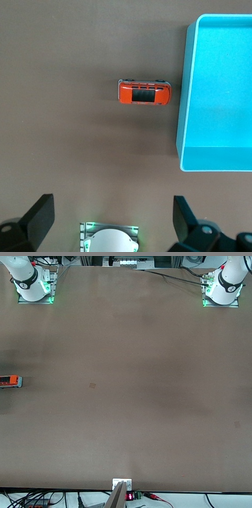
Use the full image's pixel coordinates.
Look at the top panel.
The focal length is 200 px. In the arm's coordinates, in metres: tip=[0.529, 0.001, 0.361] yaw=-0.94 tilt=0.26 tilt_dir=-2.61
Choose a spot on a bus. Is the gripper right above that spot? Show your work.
Bus: pixel (144, 93)
Where the gripper would land: (125, 102)
Gap right in the picture ≈ 0.040 m
Gap up in the picture ≈ 0.021 m
Picture right, in the arm's axes = (cos(yaw), sin(yaw)) = (cos(-0.94), sin(-0.94)) = (0.590, -0.808)
Picture up, in the arm's axes = (-sin(yaw), cos(yaw)) = (0.808, 0.590)
Move = gap right · picture right + gap up · picture up = 0.040 · (0.590, -0.808) + 0.021 · (0.808, 0.590) = (0.041, -0.020) m
Goal = tip + move = (0.529, 0.001) + (0.041, -0.020) = (0.570, -0.019) m
Distance to move = √(0.041² + (-0.020)²) = 0.046 m
Lined up (within 0.02 m)? 0.046 ≥ 0.02, so no
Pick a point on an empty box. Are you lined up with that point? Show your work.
Empty box: pixel (233, 89)
Where the gripper would land: (125, 102)
Gap right in the picture ≈ 0.259 m
Gap up in the picture ≈ 0.017 m
Picture right, in the arm's axes = (cos(yaw), sin(yaw)) = (cos(-0.94), sin(-0.94)) = (0.590, -0.808)
Picture up, in the arm's axes = (-sin(yaw), cos(yaw)) = (0.808, 0.590)
Move = gap right · picture right + gap up · picture up = 0.259 · (0.590, -0.808) + 0.017 · (0.808, 0.590) = (0.167, -0.199) m
Goal = tip + move = (0.529, 0.001) + (0.167, -0.199) = (0.696, -0.198) m
Distance to move = √(0.167² + (-0.199)²) = 0.260 m
Lined up (within 0.02 m)? 0.260 ≥ 0.02, so no
